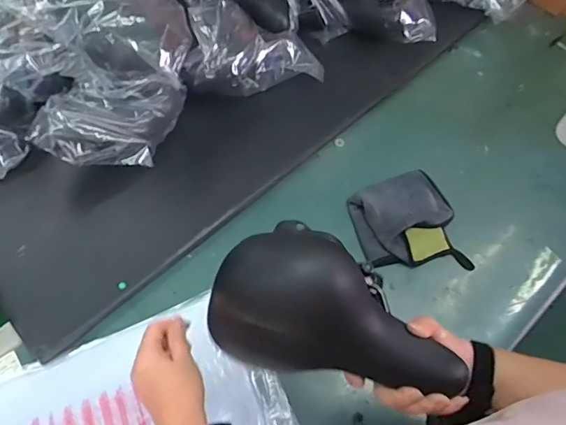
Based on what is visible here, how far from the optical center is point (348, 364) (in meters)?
0.464

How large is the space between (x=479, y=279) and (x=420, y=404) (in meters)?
0.387

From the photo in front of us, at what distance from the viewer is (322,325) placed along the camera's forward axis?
1.448 feet

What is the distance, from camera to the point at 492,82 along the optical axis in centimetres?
102.8

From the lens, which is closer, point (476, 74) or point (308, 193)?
point (308, 193)

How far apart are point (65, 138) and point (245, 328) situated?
1.630 feet

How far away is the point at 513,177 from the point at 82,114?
0.804 meters

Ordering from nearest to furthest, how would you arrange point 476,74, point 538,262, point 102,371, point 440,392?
point 440,392
point 102,371
point 538,262
point 476,74

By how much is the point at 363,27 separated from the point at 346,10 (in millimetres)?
51

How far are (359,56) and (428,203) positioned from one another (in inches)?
14.93

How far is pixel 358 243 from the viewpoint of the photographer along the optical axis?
0.810 m

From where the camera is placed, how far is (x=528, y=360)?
49.0cm

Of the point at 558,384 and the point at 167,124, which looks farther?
the point at 167,124

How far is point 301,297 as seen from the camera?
0.425m

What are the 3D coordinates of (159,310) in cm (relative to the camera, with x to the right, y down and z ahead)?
(-19.3, 15.3, 74.7)

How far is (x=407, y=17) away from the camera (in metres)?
0.988

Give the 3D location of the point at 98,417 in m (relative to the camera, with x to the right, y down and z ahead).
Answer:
(-0.255, 0.284, 0.663)

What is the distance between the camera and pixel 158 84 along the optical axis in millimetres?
777

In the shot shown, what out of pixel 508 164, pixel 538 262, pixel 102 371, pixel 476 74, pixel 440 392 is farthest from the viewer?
pixel 476 74

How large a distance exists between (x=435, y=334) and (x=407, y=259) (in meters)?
0.310

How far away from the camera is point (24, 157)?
785mm

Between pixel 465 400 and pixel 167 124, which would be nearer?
pixel 465 400

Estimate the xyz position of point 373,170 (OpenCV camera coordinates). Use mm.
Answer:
(175, -80, 923)
